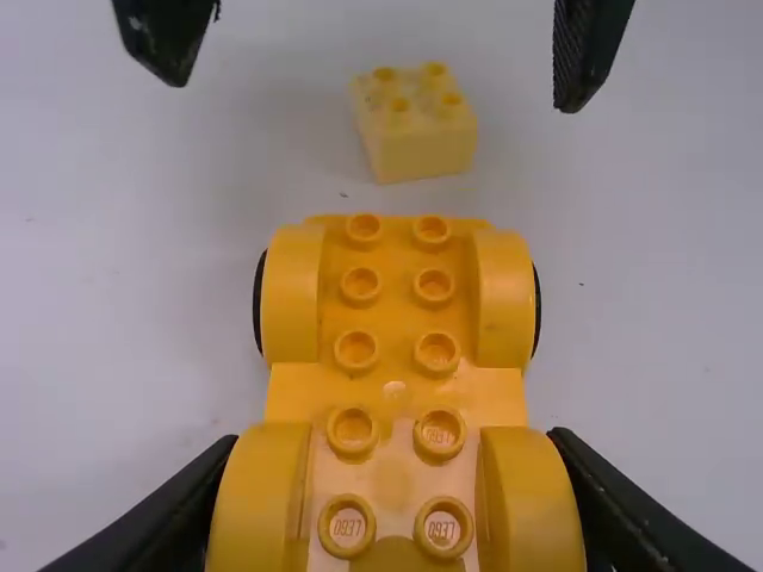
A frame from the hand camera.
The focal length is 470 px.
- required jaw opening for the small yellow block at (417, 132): 0.036 metres.
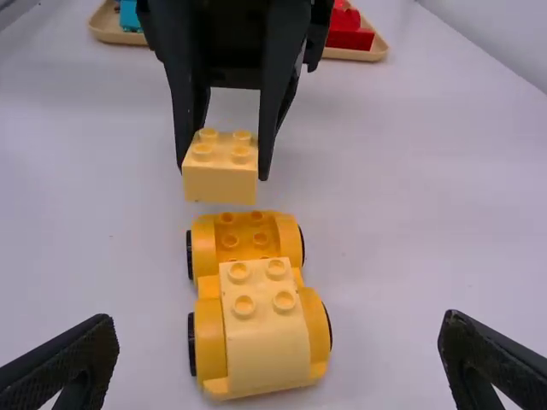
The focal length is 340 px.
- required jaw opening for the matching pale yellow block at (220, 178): 0.031 metres.
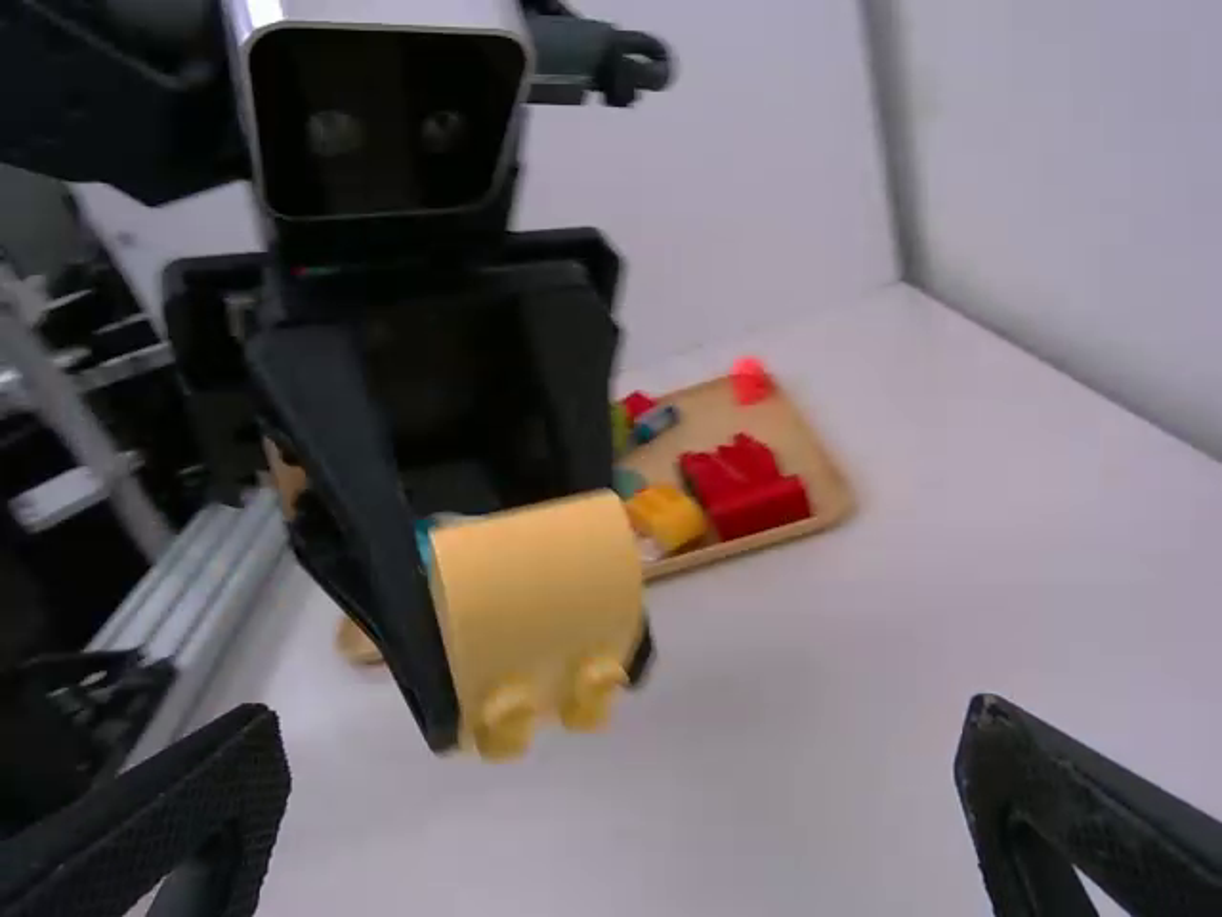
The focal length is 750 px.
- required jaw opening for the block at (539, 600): 0.033 metres.
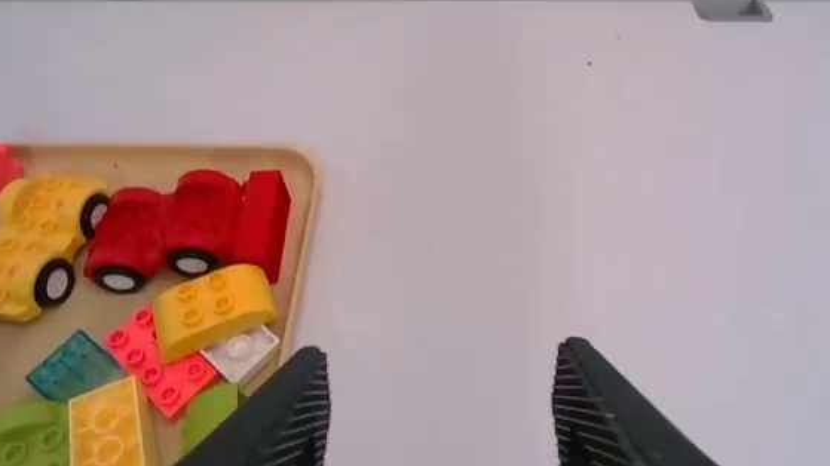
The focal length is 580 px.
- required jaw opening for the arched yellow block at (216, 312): 0.035 metres.
